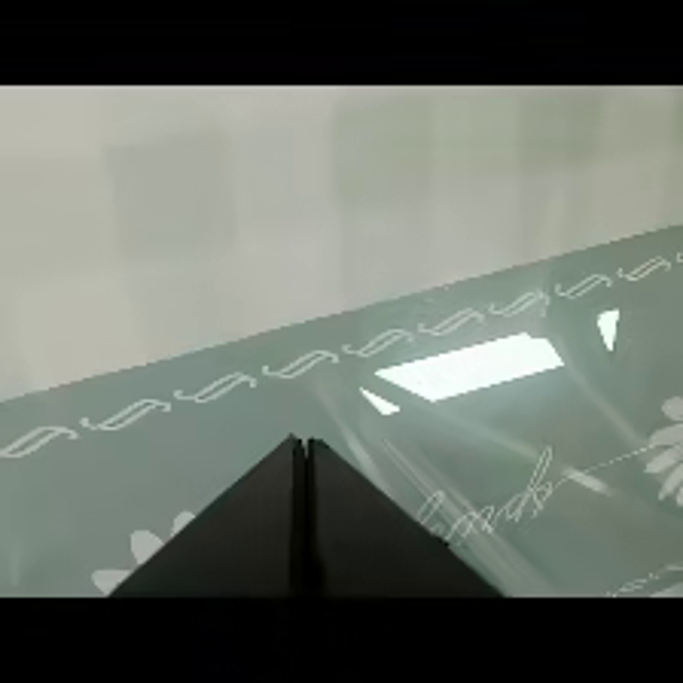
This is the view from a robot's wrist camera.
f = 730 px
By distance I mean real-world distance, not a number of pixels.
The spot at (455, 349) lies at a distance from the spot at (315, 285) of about 3.1 inches.
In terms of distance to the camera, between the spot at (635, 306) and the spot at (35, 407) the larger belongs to the spot at (635, 306).
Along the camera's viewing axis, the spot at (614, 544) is 17.4 inches out.
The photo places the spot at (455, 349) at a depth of 12.8 inches.
